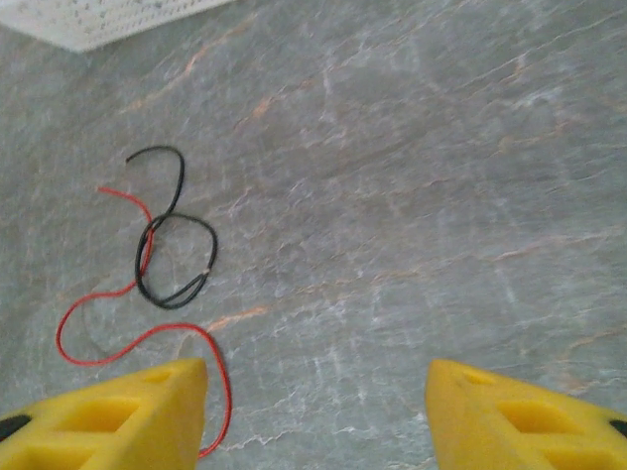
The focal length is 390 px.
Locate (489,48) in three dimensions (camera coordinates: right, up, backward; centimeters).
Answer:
(11.7, 12.4, -25.4)

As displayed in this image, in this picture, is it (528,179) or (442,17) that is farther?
(442,17)

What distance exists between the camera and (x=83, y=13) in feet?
1.25

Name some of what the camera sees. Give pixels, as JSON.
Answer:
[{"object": "red cable", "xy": [134, 343]}, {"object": "black cable", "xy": [180, 263]}]

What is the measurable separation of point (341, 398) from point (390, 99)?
0.673 feet

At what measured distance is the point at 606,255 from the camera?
0.20m

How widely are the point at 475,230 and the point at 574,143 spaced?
73 mm

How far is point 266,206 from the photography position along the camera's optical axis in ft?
0.98

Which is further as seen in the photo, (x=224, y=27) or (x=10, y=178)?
(x=10, y=178)

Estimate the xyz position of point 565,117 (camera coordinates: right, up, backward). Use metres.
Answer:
(0.148, 0.069, -0.223)

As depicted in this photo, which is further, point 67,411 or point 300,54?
point 300,54

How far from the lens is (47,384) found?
358 mm

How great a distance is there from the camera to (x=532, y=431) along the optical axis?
0.237 feet

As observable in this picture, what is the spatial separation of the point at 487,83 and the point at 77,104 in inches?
17.49

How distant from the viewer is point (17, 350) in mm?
389

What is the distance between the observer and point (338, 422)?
23.7 centimetres

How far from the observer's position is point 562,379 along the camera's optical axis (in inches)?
7.66

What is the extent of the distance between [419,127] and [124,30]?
352 millimetres
